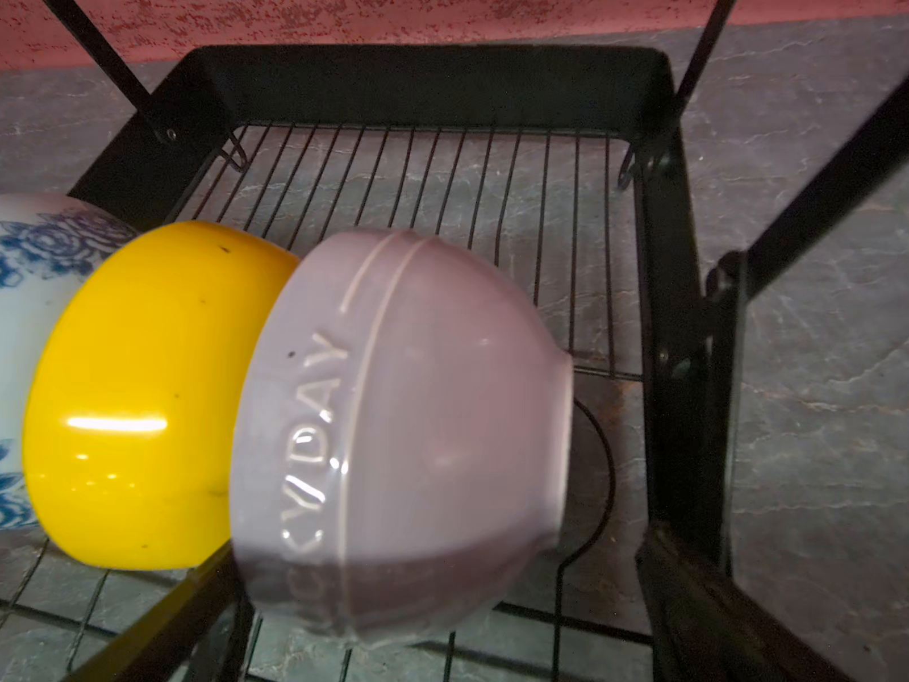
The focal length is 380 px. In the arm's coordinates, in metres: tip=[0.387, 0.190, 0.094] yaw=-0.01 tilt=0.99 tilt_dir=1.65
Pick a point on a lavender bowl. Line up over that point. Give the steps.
Lavender bowl: at (409, 425)
Spot straight below the gripper: (441, 551)
Error right in the picture ≈ -0.001 m
Error up in the picture ≈ 0.019 m
Picture right, in the arm's axes = (cos(yaw), sin(yaw)) = (cos(-0.01), sin(-0.01)) = (1.000, -0.010)
Picture up, in the arm's axes = (-sin(yaw), cos(yaw)) = (0.010, 1.000)
Move = error right · picture right + error up · picture up = -0.001 · (1.000, -0.010) + 0.019 · (0.010, 1.000) = (-0.001, 0.019) m
Target = tip + move = (0.387, 0.190) + (-0.001, 0.019) = (0.386, 0.209) m
Length of the move = √((-0.001)² + 0.019²) = 0.019 m
Already lined up (within 0.02 m)? 0.019 < 0.02, so yes
